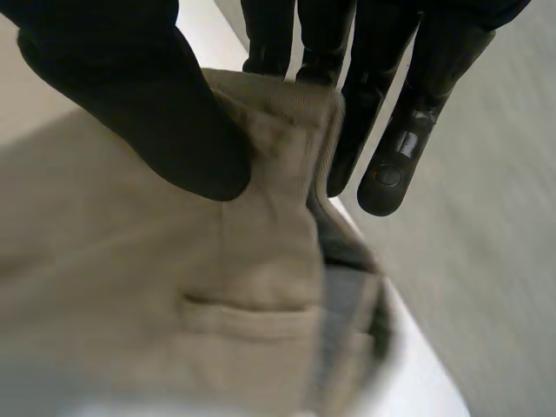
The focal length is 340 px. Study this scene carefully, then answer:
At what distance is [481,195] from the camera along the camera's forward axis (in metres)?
0.55

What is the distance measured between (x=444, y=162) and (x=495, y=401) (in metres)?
0.41

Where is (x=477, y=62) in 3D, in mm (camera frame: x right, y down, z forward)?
(319, -225, 534)

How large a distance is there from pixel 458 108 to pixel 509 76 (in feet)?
0.26

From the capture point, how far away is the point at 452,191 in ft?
1.87

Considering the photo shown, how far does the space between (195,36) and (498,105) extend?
0.51m

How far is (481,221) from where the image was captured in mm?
551

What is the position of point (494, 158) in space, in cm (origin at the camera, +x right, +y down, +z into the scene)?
(34.6, -7.4, 53.4)

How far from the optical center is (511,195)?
0.53 metres

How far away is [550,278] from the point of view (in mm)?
512

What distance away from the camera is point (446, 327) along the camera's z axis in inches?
23.36

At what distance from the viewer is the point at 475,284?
1.851 feet

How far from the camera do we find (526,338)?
534 mm

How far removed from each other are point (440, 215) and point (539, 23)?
1.024 feet

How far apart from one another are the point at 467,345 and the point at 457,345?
0.64 inches

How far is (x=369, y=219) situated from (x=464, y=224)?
0.16 meters

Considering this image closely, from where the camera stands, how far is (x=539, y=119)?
0.50 metres

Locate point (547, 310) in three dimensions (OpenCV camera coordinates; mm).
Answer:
(416, 160, 516)
